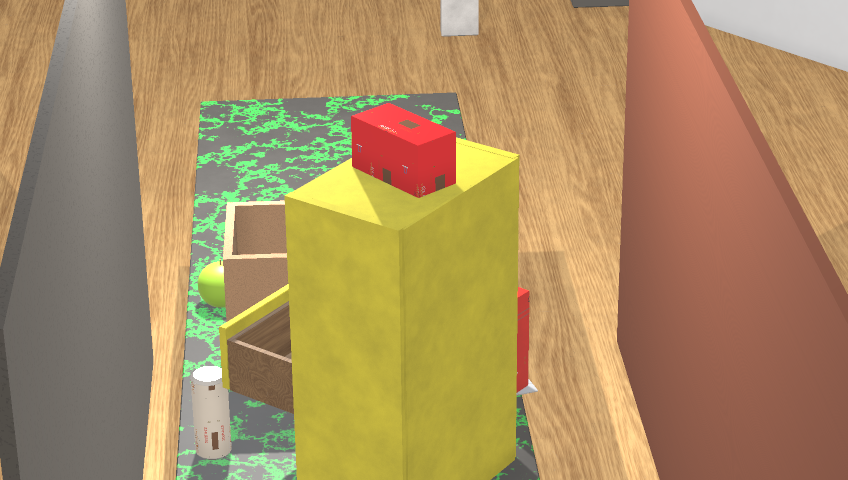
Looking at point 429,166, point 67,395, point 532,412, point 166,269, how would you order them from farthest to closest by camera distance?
point 166,269, point 532,412, point 67,395, point 429,166

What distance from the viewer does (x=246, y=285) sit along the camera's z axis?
319.7 centimetres

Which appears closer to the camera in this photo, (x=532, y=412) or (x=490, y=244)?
(x=490, y=244)

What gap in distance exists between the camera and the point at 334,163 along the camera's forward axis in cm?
401.7

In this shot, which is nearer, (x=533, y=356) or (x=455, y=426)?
(x=455, y=426)

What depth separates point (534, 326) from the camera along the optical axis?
15.406 ft

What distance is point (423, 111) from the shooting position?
423.9 cm

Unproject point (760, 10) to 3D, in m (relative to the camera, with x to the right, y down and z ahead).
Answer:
(0.995, -0.679, 6.191)

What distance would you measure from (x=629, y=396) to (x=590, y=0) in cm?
234.5

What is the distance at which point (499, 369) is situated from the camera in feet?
9.731

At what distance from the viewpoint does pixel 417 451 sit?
2834mm

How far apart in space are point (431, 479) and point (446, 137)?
0.486 m

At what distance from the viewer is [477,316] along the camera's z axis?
287.5 cm

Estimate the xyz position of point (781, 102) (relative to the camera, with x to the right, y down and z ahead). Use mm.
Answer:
(995, -383, 5828)

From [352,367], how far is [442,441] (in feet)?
0.593

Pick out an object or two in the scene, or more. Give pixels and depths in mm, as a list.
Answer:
- can [210, 413]: 3043 mm

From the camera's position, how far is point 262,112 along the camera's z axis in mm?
4243

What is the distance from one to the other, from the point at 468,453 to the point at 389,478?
158 mm
